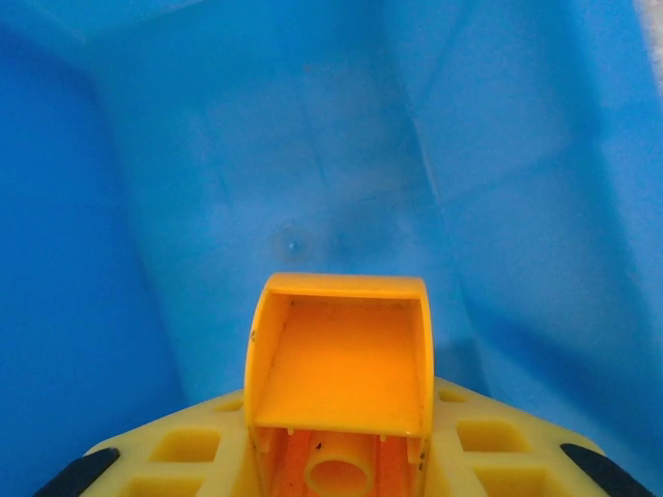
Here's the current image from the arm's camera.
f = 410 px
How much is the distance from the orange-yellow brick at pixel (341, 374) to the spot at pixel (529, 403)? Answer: Around 3.1 inches.
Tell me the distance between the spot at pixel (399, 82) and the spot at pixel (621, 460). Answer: Around 5.4 inches.
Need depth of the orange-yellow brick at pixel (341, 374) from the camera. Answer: Around 3.0 inches.
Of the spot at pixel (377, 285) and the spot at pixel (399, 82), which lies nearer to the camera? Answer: The spot at pixel (377, 285).
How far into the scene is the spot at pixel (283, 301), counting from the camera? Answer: Around 3.4 inches.
